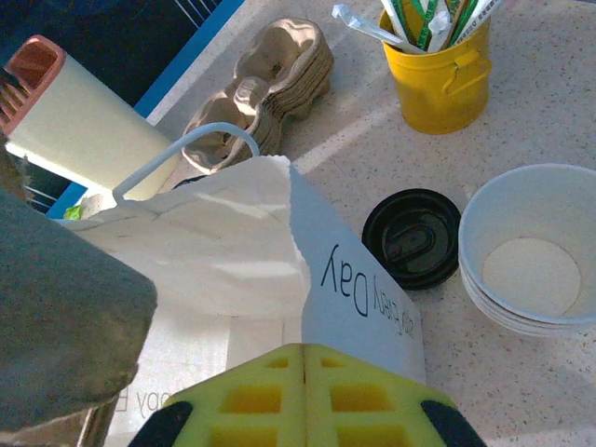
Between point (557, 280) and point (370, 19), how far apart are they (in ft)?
1.37

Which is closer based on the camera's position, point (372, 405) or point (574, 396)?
point (372, 405)

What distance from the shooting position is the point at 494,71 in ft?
1.29

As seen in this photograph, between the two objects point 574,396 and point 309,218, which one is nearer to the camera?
point 309,218

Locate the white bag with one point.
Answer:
(234, 252)

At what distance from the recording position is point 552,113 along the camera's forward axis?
35.0cm

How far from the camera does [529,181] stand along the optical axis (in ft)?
0.69

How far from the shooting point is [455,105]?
0.35 m

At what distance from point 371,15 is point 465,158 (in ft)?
0.89

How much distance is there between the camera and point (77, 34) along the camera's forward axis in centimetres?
58.0

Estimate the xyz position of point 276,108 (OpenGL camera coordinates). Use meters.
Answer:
(-0.027, 0.139, -0.428)

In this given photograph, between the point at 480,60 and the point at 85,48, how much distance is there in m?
0.60

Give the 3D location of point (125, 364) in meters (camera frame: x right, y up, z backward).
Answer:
(-0.034, -0.027, -0.071)

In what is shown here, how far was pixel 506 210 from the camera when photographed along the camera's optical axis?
23.4 cm

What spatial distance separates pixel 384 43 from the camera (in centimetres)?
31.7

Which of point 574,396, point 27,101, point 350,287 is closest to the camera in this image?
point 350,287

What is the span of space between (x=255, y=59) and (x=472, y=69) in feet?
0.85

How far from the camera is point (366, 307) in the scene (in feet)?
0.52
